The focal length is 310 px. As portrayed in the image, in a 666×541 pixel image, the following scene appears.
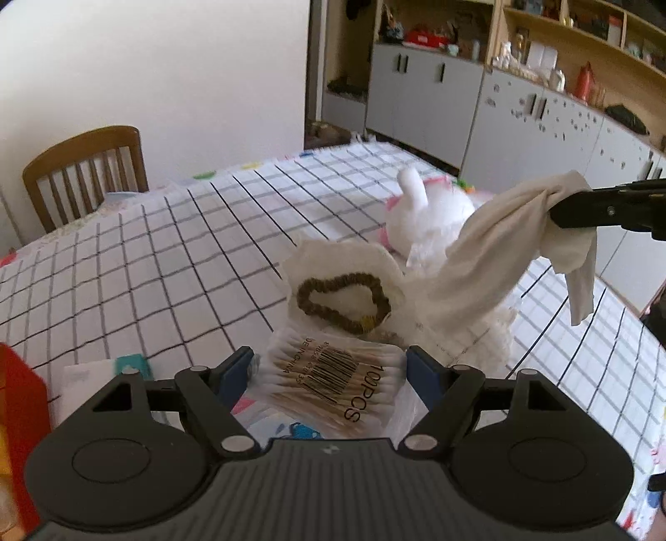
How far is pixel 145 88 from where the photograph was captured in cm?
76.3

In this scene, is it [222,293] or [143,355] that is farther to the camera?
[222,293]

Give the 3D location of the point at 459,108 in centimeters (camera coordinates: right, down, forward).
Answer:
(88.2, -114.5, 176.8)

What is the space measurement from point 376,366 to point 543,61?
7.374 feet

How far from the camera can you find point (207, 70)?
86.5cm

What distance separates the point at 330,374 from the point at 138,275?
270 millimetres

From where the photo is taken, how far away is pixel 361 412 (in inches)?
5.00

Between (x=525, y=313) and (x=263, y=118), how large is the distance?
1.190m

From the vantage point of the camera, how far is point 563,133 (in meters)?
1.289

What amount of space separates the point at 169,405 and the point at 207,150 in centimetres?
119.3

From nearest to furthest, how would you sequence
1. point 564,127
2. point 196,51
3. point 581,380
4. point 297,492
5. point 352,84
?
point 297,492 → point 581,380 → point 196,51 → point 564,127 → point 352,84

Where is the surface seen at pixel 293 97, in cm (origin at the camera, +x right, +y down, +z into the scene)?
(-15.4, -75.8, 115.8)

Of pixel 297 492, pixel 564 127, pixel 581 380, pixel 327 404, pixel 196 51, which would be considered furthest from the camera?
pixel 564 127

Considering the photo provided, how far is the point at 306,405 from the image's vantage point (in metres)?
0.131

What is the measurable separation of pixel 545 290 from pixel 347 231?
0.265 m

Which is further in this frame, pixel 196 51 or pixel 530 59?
pixel 530 59

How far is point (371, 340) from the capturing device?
24.5 centimetres

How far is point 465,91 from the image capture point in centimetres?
166.8

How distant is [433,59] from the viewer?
1.713 metres

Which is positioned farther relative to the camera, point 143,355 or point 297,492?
point 143,355

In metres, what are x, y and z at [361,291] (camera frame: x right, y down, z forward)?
(0.028, 0.012, 0.273)

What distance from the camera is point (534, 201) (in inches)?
5.20

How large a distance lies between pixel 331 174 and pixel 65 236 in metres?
0.437
